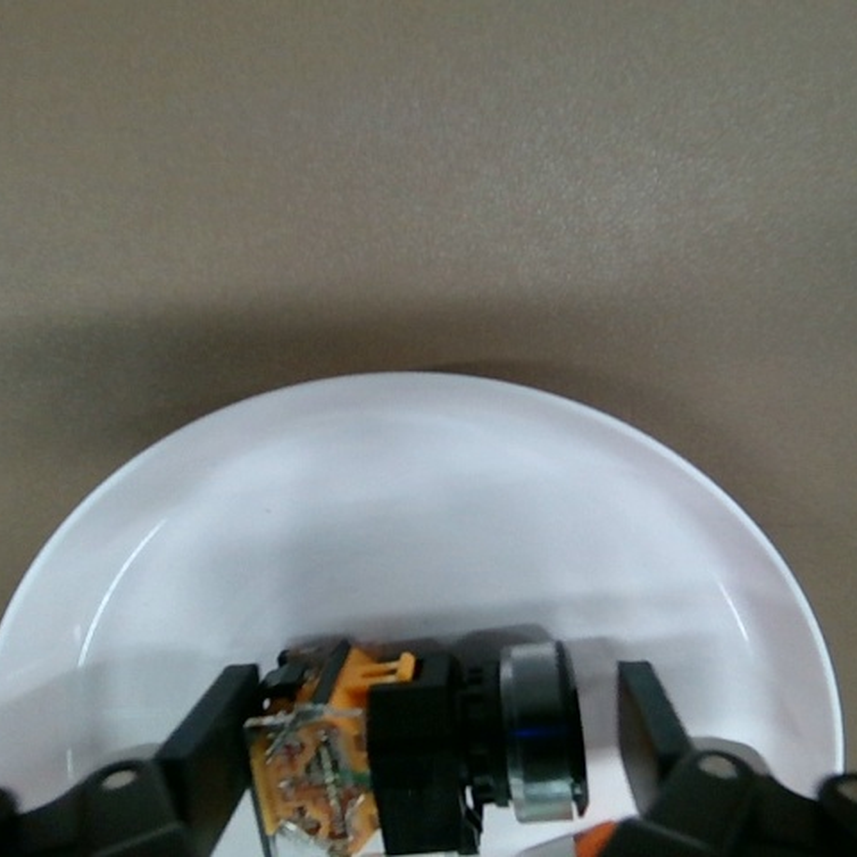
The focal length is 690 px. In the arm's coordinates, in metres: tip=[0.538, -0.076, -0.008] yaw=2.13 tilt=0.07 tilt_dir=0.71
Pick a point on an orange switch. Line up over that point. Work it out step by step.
Orange switch: at (418, 752)
Spot straight below the gripper: (438, 682)
Gap right in the picture ~ -0.002 m
Gap up in the picture ~ 0.002 m
Picture right, in the arm's axes = (cos(yaw), sin(yaw)) = (cos(2.13), sin(2.13)) = (-0.531, 0.848)
Picture up, in the arm's axes = (-sin(yaw), cos(yaw)) = (-0.848, -0.531)
Move = gap right * picture right + gap up * picture up = -0.002 * (-0.531, 0.848) + 0.002 * (-0.848, -0.531) = (-0.001, -0.003) m
Target = tip + move = (0.538, -0.076) + (-0.001, -0.003) = (0.537, -0.079) m
Distance to move = sqrt((-0.001)**2 + (-0.003)**2) = 0.003 m
Lined up to begin with (within 0.02 m)? 0.003 < 0.02, so yes
